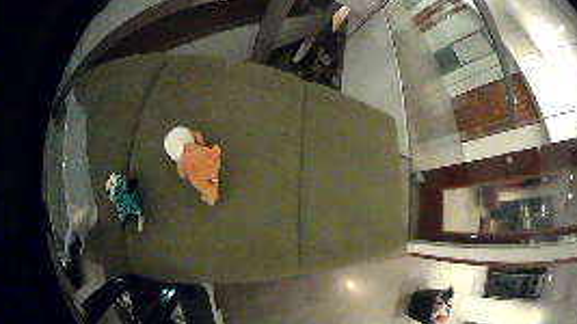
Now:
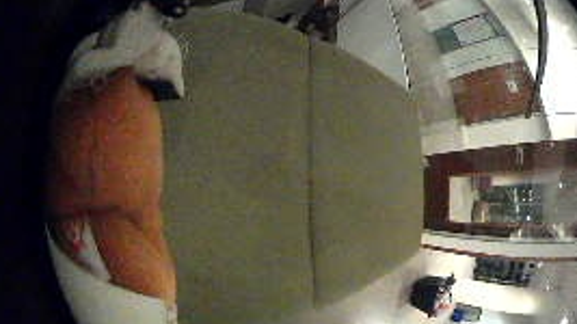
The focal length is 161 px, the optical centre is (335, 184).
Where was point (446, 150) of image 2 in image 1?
[442, 164]
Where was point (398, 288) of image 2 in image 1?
[395, 300]
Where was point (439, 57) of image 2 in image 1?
[440, 77]
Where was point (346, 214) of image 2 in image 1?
[327, 201]
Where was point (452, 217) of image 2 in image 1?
[452, 228]
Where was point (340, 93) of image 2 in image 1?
[326, 119]
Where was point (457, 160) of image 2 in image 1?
[453, 173]
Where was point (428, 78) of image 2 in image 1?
[428, 98]
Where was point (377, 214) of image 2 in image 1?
[353, 206]
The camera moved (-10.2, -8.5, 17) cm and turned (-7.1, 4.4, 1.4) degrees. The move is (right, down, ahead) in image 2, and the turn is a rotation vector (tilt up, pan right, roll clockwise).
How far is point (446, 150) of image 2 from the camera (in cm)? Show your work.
Match in image 1: (442, 164)
Lens distortion: too large to triangulate
Depth ≈ 143.6 cm
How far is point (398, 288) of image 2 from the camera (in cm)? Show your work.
Match in image 1: (395, 300)
Lens distortion: too large to triangulate
Depth ≈ 137.2 cm
